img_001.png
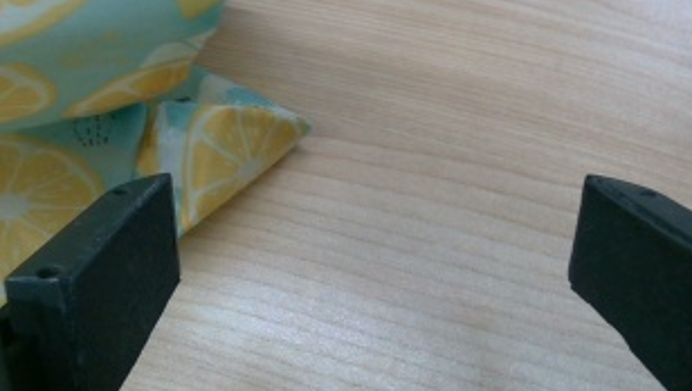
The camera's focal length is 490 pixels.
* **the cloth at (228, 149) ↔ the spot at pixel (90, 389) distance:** 8.9 cm
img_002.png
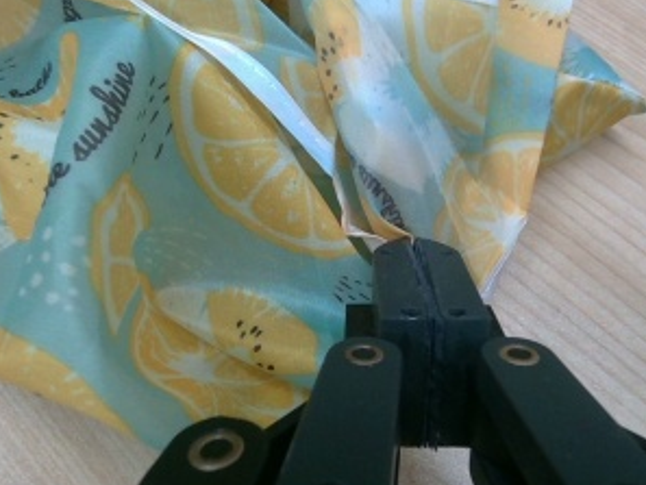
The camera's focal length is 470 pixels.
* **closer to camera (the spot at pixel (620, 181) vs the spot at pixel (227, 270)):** the spot at pixel (227, 270)
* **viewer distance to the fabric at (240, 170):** 11.2 cm
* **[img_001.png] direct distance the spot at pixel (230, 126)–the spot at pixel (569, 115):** 12.0 cm
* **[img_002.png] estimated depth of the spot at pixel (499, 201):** 11.4 cm
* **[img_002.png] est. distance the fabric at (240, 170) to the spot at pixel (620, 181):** 11.4 cm
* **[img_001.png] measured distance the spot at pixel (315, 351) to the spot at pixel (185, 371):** 3.7 cm
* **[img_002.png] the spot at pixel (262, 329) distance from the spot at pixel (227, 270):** 1.8 cm
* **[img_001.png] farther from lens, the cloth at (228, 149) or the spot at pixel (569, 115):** the spot at pixel (569, 115)
